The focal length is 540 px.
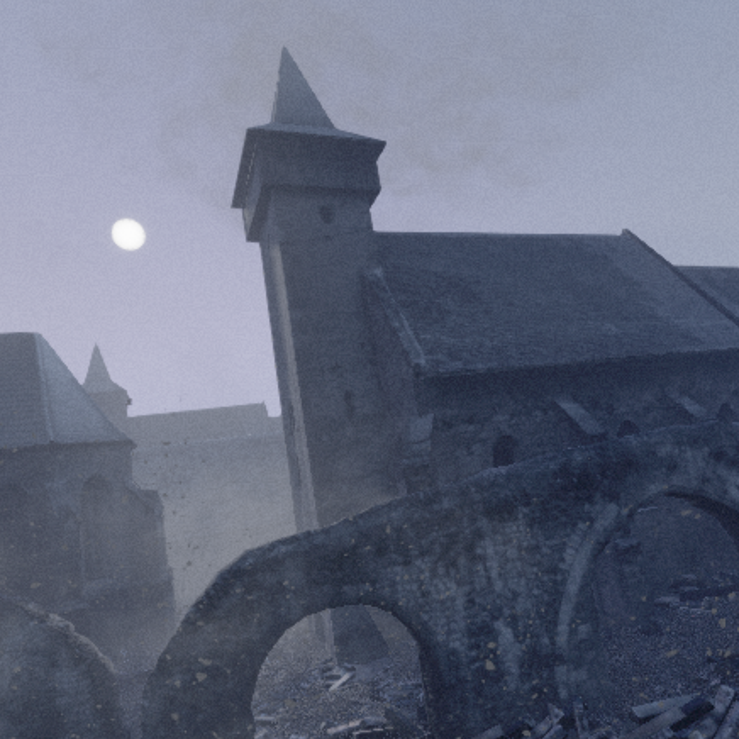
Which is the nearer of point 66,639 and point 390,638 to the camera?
point 66,639

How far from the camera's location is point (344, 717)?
10482 mm

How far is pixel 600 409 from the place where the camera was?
15.6 meters

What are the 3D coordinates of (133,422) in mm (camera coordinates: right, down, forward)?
(-21099, 4902, 50218)

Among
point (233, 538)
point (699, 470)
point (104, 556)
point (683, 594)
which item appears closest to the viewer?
point (699, 470)

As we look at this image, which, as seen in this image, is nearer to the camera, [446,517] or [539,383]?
[446,517]

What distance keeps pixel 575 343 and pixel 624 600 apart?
7.34 m

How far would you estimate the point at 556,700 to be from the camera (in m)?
9.00

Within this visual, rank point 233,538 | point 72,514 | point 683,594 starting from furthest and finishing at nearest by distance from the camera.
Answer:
point 233,538
point 72,514
point 683,594

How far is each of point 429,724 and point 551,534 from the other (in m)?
3.88

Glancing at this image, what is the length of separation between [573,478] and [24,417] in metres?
17.9

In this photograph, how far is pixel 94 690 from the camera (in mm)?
8579

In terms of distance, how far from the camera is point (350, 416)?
15761 millimetres

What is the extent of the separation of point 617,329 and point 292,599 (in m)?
13.8

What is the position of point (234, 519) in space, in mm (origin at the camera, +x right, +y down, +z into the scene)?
(-8164, 9271, 33619)

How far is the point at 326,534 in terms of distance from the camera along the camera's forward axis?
8778 mm

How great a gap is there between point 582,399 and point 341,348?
285 inches

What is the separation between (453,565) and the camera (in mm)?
9066

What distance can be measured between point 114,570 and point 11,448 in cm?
538

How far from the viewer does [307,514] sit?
15911 mm

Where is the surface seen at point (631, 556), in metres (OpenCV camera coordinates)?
(6.60, 4.71, 13.03)

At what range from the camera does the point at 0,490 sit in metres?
18.0

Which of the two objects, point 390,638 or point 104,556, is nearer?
point 390,638
